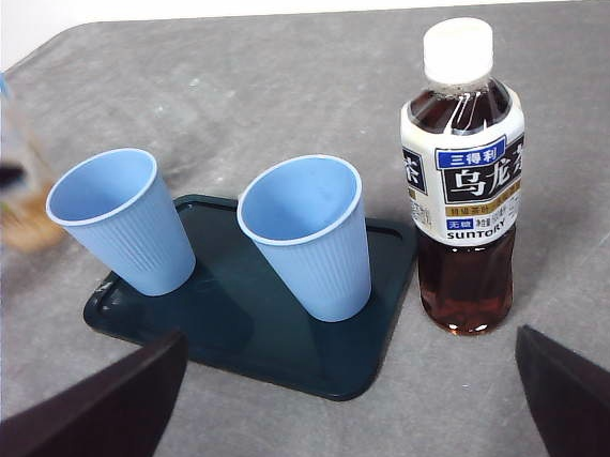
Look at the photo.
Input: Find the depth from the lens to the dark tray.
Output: About 37.6 cm from the camera.
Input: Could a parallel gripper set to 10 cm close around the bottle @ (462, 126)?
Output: yes
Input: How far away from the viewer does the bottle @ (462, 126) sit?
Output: 21.9 cm.
